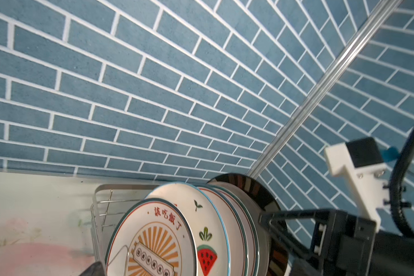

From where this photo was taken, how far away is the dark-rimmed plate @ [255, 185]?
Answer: 359 mm
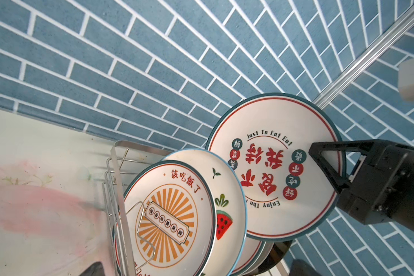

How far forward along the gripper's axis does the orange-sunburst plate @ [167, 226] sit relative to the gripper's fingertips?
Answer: 152 mm
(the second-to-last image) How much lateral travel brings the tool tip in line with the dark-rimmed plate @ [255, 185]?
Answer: 116 mm to the right
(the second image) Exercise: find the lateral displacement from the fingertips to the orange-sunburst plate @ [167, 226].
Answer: 41 mm to the left
